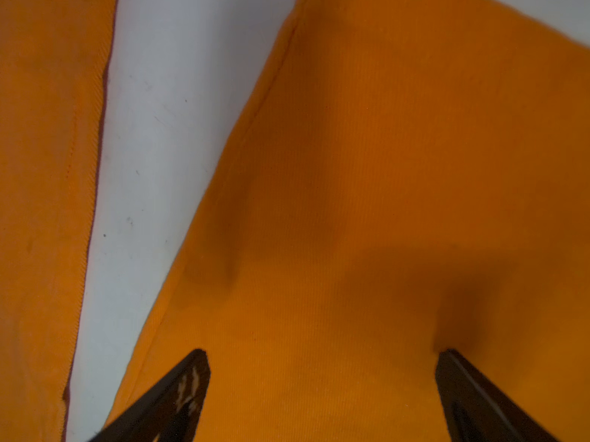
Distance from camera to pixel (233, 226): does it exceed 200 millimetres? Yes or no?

No.

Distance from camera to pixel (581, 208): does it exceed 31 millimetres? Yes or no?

Yes.

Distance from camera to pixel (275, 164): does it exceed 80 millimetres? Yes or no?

Yes.

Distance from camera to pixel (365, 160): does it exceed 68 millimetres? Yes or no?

Yes.

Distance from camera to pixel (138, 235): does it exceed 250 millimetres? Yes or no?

No.

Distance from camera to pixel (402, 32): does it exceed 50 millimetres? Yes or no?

Yes.

